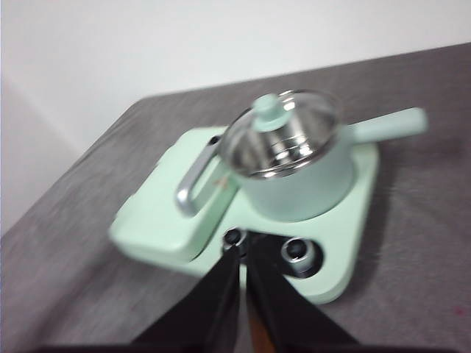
**Question:** hmm, the lid @ x=287, y=130... left of my hand or right? Reply in plain English.
**Answer:** To grasp the lid @ x=287, y=130, the jaws have to slide right.

**Question:** If the end effector travels 40 centimetres straight along where it's pointed, does it stop short of the lid @ x=287, y=130? True or false?
**Answer:** False.

